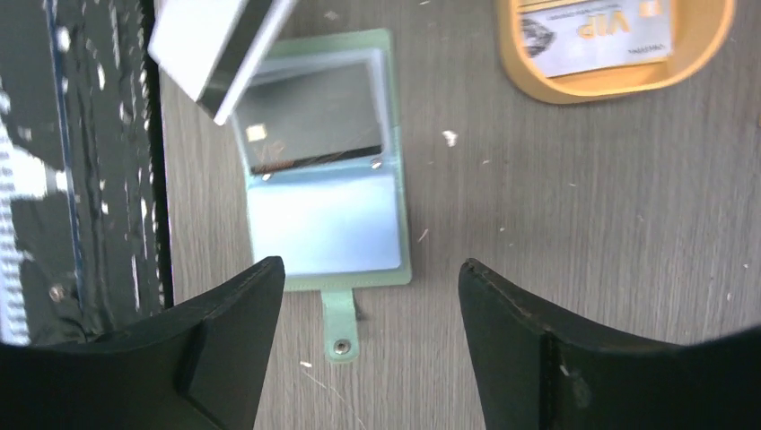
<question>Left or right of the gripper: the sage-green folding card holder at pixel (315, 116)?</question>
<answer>Left.</answer>
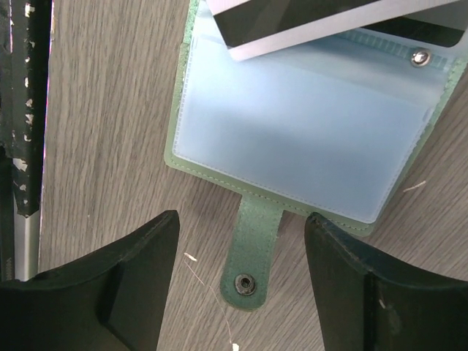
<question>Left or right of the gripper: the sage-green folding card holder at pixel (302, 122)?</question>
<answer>Right.</answer>
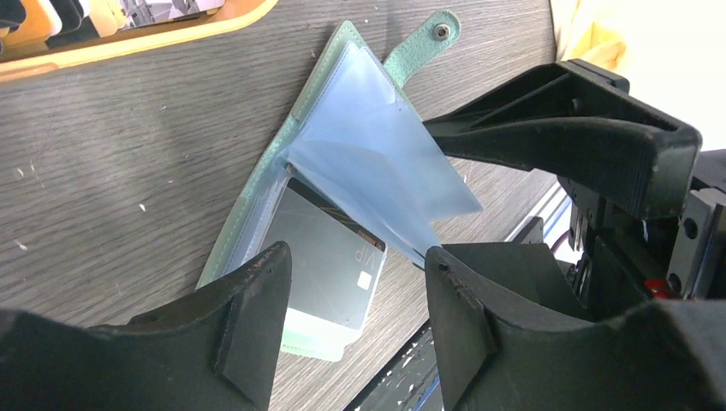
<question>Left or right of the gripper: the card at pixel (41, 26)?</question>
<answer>Left.</answer>
